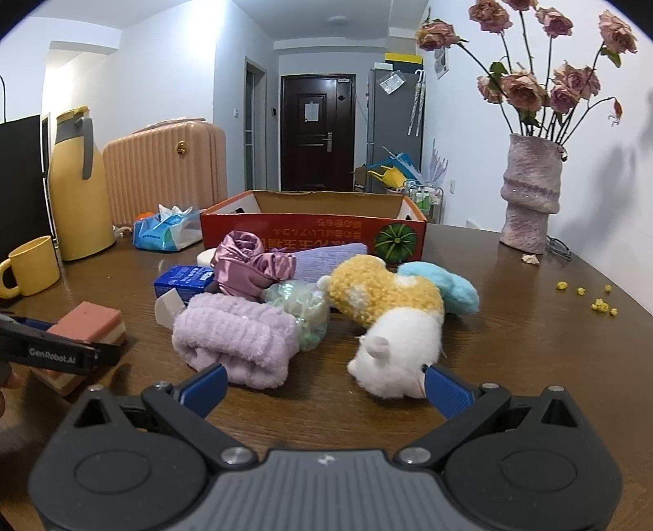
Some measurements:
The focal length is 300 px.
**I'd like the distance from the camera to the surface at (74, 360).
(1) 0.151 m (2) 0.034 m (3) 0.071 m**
(1) 0.151 m

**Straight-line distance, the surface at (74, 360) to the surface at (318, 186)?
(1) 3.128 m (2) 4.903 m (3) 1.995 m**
(2) 4.903 m

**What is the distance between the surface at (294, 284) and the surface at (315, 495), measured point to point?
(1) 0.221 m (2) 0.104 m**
(1) 0.221 m

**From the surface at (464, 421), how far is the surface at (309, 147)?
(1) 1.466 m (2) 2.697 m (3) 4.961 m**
(3) 4.961 m

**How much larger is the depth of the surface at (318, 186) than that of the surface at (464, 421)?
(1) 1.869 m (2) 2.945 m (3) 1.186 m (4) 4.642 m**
(4) 4.642 m

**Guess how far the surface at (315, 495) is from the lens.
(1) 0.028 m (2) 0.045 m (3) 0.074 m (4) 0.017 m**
(2) 0.045 m

